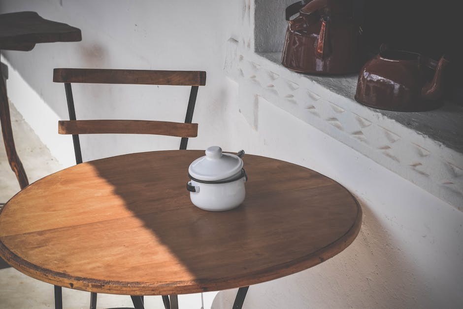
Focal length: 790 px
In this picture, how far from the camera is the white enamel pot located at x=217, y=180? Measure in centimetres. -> 156.7 cm.
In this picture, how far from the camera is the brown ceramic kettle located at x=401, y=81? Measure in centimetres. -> 160.7 cm.
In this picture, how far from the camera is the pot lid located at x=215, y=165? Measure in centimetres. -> 158.3 cm.
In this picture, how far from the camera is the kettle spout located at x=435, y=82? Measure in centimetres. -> 156.1 cm.
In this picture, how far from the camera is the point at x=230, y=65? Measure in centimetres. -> 223.6 cm.
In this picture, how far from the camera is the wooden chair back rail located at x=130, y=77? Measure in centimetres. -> 221.9 cm.
